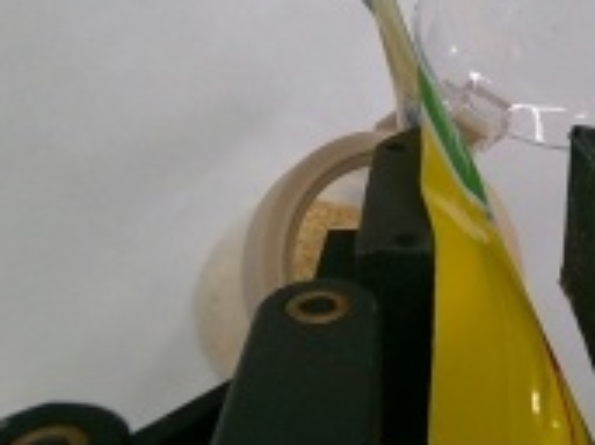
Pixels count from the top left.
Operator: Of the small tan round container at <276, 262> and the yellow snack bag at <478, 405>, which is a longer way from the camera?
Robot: It's the small tan round container.
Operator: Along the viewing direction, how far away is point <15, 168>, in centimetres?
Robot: It's 27.5 centimeters away.
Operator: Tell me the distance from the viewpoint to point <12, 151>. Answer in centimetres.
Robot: It's 27.6 centimeters away.
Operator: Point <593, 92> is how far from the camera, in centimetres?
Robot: 19.4 centimeters.
